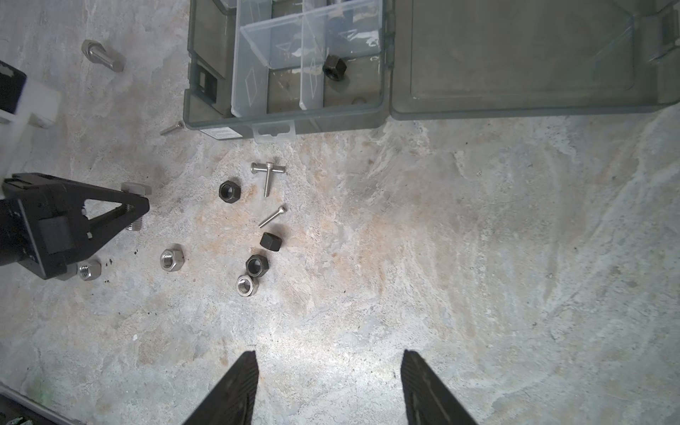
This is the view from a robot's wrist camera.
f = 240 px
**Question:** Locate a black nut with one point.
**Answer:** 335,67

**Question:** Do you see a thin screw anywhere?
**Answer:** yes

